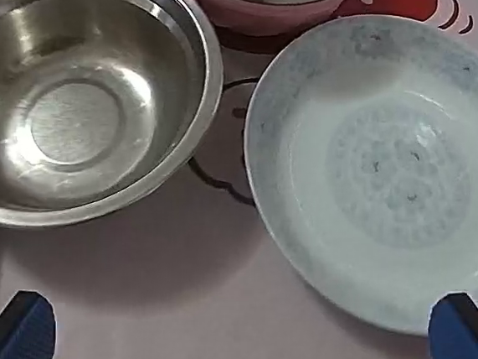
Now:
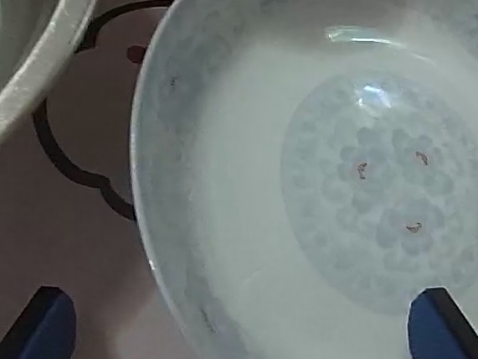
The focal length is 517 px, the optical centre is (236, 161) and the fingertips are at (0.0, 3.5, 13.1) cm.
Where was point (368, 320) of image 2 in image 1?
[384, 250]
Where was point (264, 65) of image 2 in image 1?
[312, 110]
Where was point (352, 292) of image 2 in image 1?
[373, 234]
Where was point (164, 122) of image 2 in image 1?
[260, 148]
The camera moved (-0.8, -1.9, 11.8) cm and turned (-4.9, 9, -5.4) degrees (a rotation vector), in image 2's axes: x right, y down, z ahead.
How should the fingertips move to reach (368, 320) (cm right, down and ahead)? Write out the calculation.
In image 1: (384, 250)
Lens distortion: significant, but it mostly cancels in the depth
With the camera's turn undone = (384, 250) rotated by (4.9, -9, 5.4) degrees = (292, 212)
Parallax in y = 212 − 320 = -108 px
Pixels from centre = 212 − 161 = 51 px
Depth = (focal length × move down − pixels from centre × move ahead) ÷ parallax = (517 × (-1.9) − 51 × 11.8) ÷ (-108) = (-982.3 − 601.8) ÷ (-108) = -1584.1 ÷ (-108) = 14.7 cm
Right of the camera ≈ 3.9 cm
Down from the camera ≈ 4.8 cm
From the fingertips = (right, down, depth) − fingertips = (3.9, 4.8, 14.7) − (0.0, 3.5, 13.1) = (3.9, 1.3, 1.6) cm
Between the fingers? maybe
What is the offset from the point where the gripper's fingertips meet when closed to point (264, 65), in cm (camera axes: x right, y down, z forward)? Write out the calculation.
In image 1: (312, 110)
Lens distortion: small
With the camera's turn undone = (312, 110) rotated by (4.9, -9, 5.4) degrees = (237, 69)
Parallax in x = 237 − 264 = -27 px
Pixels from centre = 237 − 236 = 1 px
Depth = (focal length × move right − pixels from centre × move ahead) ÷ parallax = (517 × (-0.8) − 1 × 11.8) ÷ (-27) = (-413.6 − 11.8) ÷ (-27) = -425.4 ÷ (-27) = 15.8 cm
Right of the camera = (x − centre x) × depth ÷ focal length = (264 − 236) × 15.8 ÷ 517 = 0.9 cm
Down from the camera = (y − centre y) × depth ÷ focal length = (65 − 161) × 15.8 ÷ 517 = -2.9 cm
From the fingertips = (right, down, depth) − fingertips = (0.9, -2.9, 15.8) − (0.0, 3.5, 13.1) = (0.9, -6.4, 2.7) cm
Between the fingers? no
